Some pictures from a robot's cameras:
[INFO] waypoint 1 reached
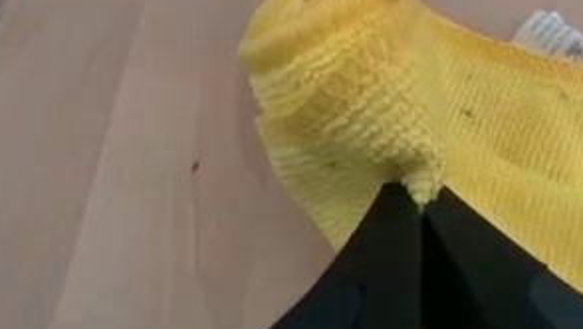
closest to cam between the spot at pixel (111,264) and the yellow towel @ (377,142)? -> The yellow towel @ (377,142).
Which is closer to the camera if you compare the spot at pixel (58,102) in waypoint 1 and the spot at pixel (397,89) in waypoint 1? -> The spot at pixel (397,89) in waypoint 1.
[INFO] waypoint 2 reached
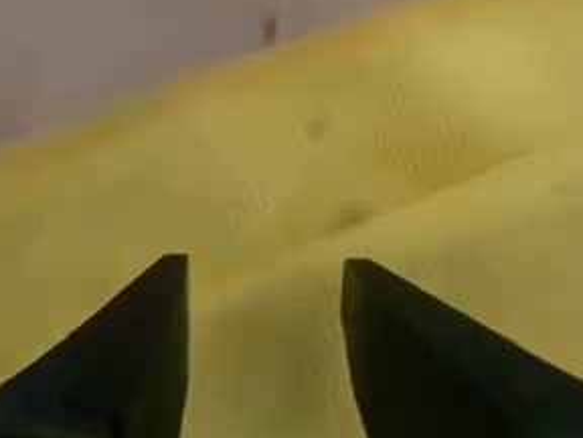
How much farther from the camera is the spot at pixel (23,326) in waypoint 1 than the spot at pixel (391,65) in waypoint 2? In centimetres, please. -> 3.8 cm.
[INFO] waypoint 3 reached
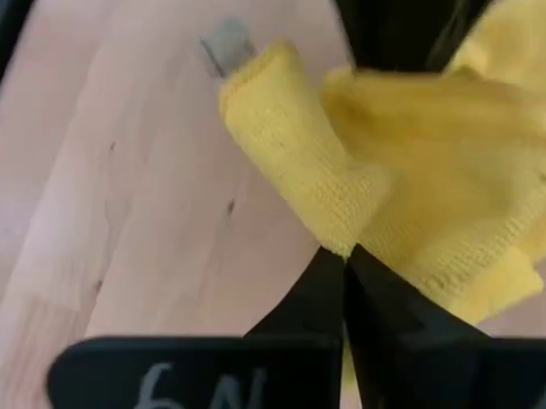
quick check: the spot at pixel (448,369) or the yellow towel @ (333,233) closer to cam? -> The spot at pixel (448,369).
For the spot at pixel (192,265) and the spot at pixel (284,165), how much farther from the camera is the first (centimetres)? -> About 7.4 cm.
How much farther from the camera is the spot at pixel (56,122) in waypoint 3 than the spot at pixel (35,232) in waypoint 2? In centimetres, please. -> 7.3 cm.
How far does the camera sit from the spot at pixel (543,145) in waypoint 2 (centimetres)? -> About 13.8 cm.
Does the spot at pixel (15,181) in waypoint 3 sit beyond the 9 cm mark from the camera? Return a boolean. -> True
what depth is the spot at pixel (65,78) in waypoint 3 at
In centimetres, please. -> About 20.3 cm.
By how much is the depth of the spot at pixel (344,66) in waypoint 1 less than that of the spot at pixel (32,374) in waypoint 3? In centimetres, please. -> 8.4 cm.
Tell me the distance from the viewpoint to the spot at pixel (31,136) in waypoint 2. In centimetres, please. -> About 13.3 cm.
